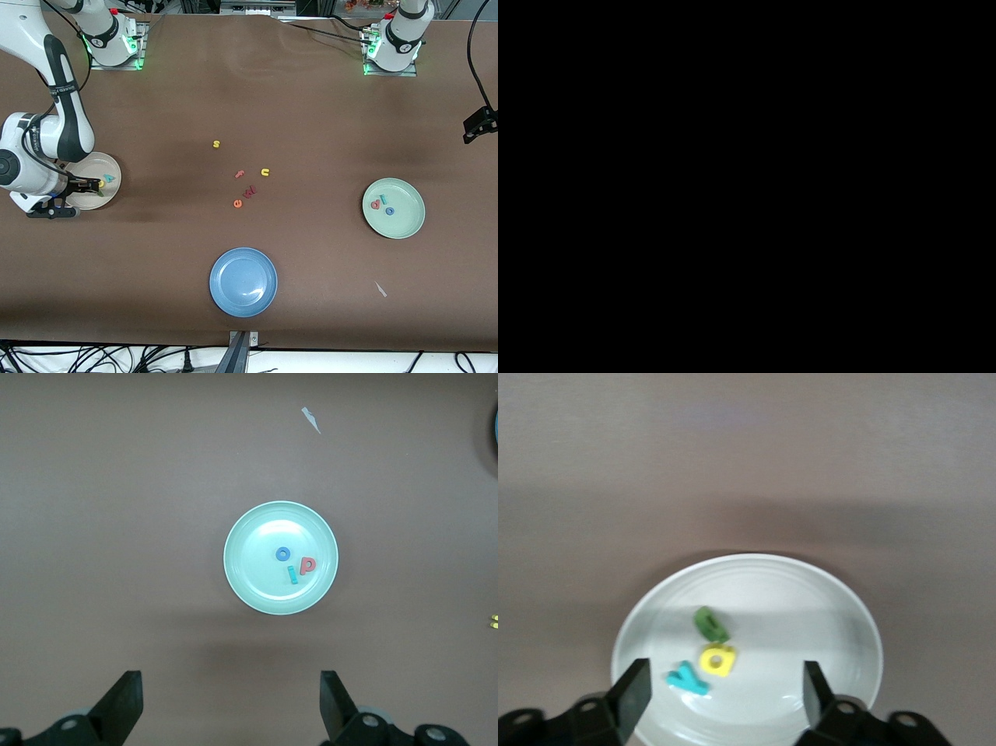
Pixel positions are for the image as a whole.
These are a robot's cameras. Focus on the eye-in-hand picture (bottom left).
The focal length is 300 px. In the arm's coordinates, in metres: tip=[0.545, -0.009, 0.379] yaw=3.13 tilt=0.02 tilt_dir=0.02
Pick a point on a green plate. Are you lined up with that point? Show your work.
Green plate: at (257, 528)
Where the gripper would land: (250, 579)
Error right in the picture ≈ 0.013 m
Error up in the picture ≈ 0.089 m
Picture right, in the arm's axes = (cos(yaw), sin(yaw)) = (cos(3.13), sin(3.13)) = (-1.000, 0.012)
Picture up, in the arm's axes = (-sin(yaw), cos(yaw)) = (-0.012, -1.000)
Move = error right · picture right + error up · picture up = 0.013 · (-1.000, 0.012) + 0.089 · (-0.012, -1.000) = (-0.014, -0.089) m
New position = tip + move = (0.545, -0.009) + (-0.014, -0.089) = (0.531, -0.098) m
Length of the move = √((-0.014)² + (-0.089)²) = 0.090 m
Lined up (within 0.02 m)? 0.090 ≥ 0.02, so no
